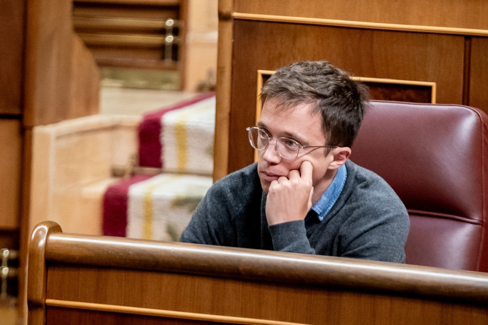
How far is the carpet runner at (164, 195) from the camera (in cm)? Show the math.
Endpoints: (205, 92), (133, 237)
Real size ≈ 39.1 cm
Apparent size = √((205 − 133)² + (237 − 92)²) = 162 px
Focal length ≈ 3090 px
Distance = focal length × real size / apparent size = 3090 × 39.1 / 162 = 745.8 cm
